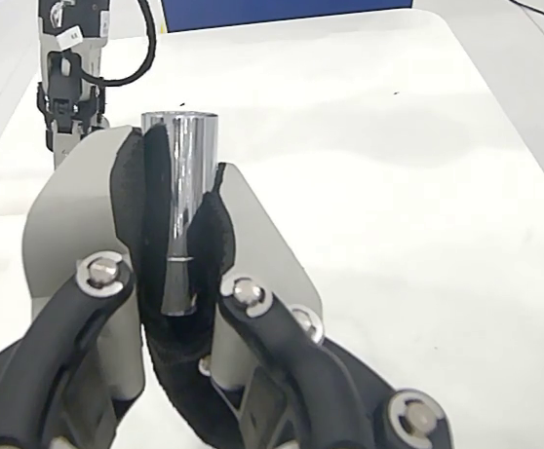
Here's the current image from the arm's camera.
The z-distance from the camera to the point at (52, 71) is 0.323 m.
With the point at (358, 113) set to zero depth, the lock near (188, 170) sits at -0.428 m.
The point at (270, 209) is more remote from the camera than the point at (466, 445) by 0.129 m.
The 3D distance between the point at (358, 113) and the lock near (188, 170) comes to 0.458 m.
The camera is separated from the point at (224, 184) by 0.123 m.
